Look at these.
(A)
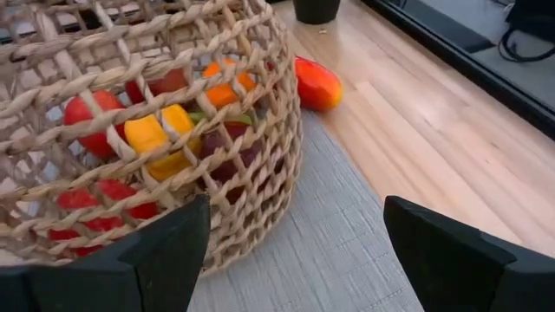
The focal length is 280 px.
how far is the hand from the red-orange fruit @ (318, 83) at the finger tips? 26.7cm.
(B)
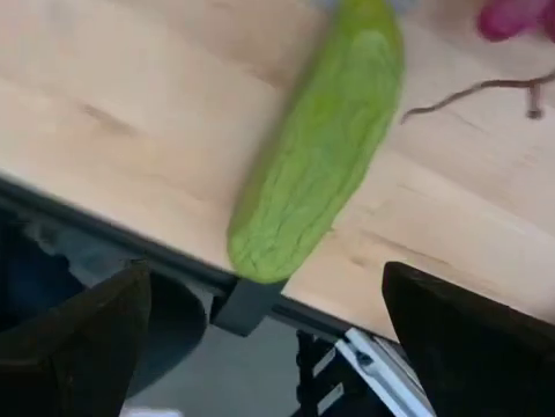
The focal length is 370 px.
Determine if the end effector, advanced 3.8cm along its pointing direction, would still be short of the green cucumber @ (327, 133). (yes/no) Yes.
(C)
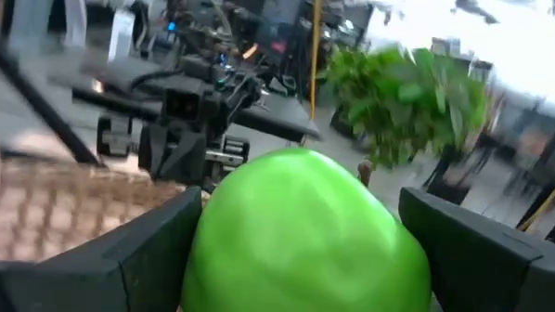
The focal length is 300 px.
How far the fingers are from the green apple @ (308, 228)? 3.3cm.
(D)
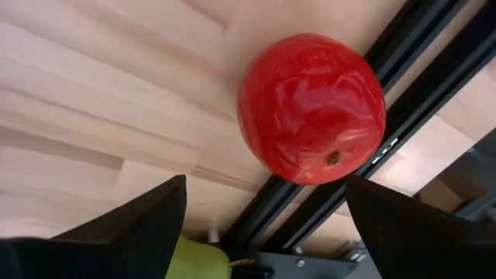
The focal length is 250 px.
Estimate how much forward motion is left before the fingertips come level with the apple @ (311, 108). 1.2cm.
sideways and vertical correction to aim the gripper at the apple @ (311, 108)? Right 1.8cm; up 3.0cm.
